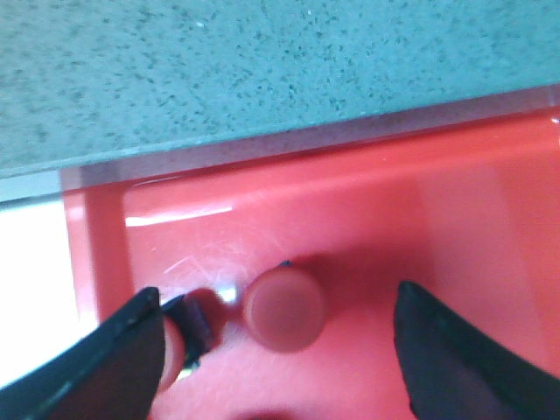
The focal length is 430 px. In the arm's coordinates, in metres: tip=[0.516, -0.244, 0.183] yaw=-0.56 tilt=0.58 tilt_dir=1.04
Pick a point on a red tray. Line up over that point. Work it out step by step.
Red tray: pixel (450, 209)
Spot straight below the gripper: (291, 310)
Error right in the picture: about 0.098 m
Error up in the picture: about 0.056 m
Picture right, in the arm's axes = (cos(yaw), sin(yaw)) = (cos(-0.56), sin(-0.56)) = (0.847, -0.531)
Picture up, in the arm's axes = (-sin(yaw), cos(yaw)) = (0.531, 0.847)
Move = error right * picture right + error up * picture up = 0.098 * (0.847, -0.531) + 0.056 * (0.531, 0.847) = (0.113, -0.005) m
Goal = tip + move = (0.516, -0.244) + (0.113, -0.005) = (0.629, -0.249) m
Length of the move = sqrt(0.113^2 + (-0.005)^2) = 0.113 m
Lined up before moving (within 0.02 m)? 0.113 >= 0.02, so no
